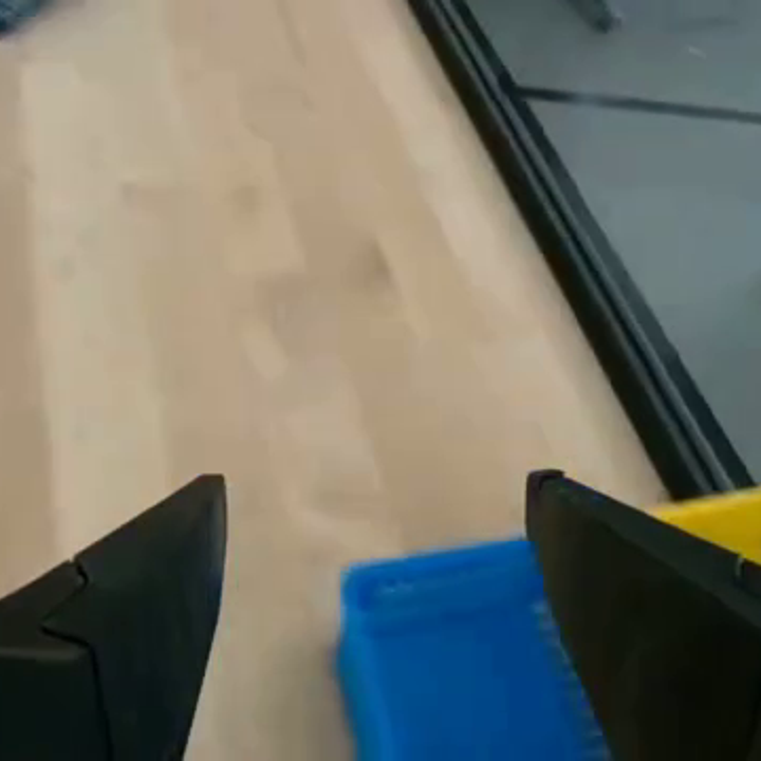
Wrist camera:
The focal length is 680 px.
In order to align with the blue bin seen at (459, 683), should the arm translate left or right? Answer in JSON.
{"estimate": "right"}

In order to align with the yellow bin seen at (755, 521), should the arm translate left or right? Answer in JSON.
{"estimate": "right"}

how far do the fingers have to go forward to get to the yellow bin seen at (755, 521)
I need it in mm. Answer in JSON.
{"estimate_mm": 167}

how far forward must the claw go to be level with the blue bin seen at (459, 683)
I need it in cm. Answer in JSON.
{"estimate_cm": 11.5}

